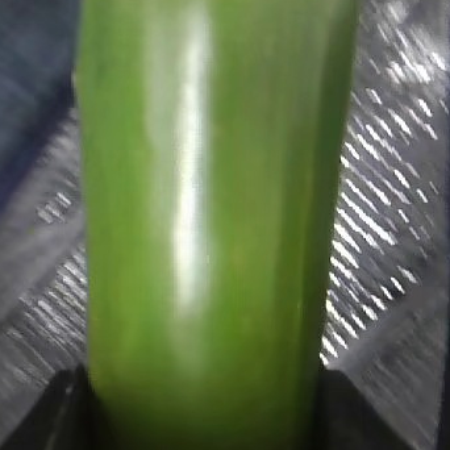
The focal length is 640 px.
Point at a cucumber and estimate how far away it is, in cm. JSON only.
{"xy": [203, 245], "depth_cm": 8.3}
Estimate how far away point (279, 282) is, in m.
0.087
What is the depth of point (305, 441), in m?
0.100
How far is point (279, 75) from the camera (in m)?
0.079
